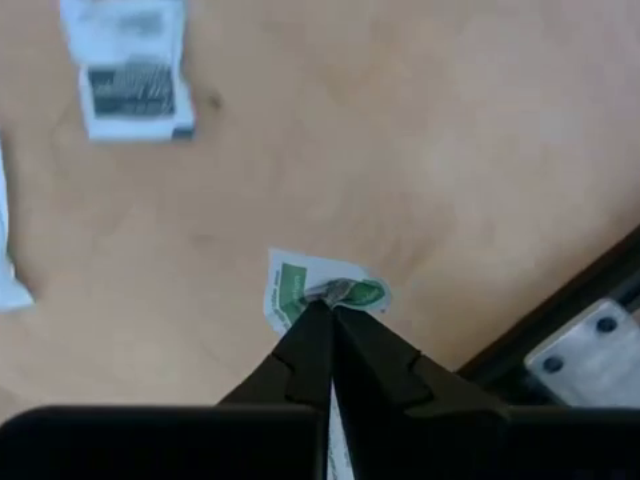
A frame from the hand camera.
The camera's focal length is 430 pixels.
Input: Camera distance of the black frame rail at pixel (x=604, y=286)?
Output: 223 mm
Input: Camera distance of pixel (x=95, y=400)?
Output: 234 mm
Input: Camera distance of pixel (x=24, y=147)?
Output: 176 mm
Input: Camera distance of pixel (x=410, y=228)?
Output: 213 mm
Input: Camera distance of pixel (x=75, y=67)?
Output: 167 mm
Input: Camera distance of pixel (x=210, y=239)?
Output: 203 mm
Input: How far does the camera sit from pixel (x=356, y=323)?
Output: 90 mm
